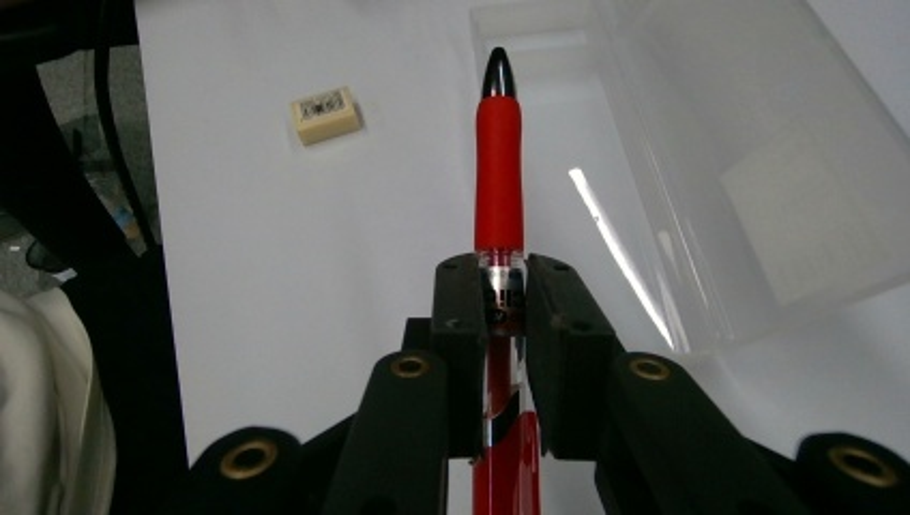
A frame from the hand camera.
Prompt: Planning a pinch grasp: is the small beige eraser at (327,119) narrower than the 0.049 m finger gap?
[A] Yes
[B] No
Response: [A] Yes

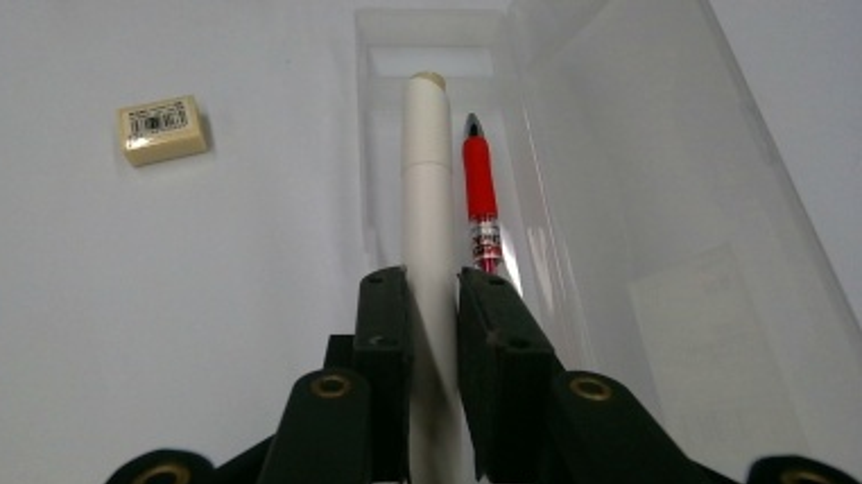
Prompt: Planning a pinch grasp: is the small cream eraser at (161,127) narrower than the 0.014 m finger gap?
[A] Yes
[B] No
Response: [B] No

